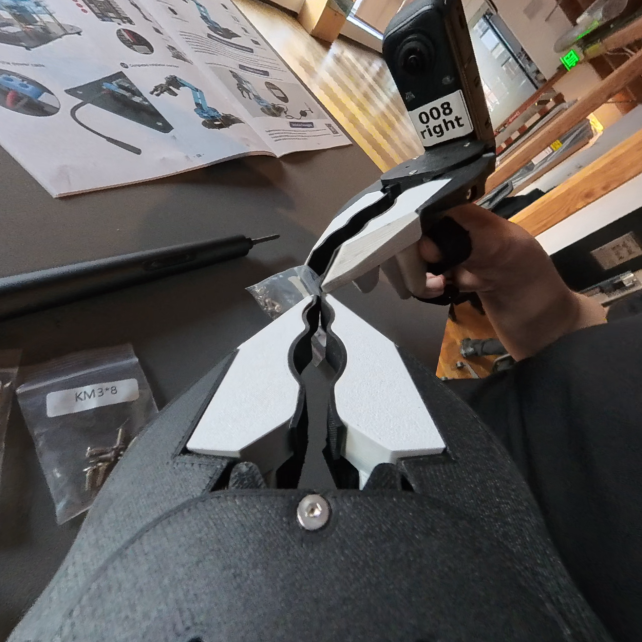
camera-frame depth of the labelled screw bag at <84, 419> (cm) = 11
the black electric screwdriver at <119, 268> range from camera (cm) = 14
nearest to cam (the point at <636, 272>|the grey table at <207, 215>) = grey table at <207, 215>
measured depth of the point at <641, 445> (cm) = 13
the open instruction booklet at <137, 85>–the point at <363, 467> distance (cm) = 31
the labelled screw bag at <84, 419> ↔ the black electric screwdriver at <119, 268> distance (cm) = 7
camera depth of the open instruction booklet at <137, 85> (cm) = 21
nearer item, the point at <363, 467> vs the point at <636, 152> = point at <363, 467>
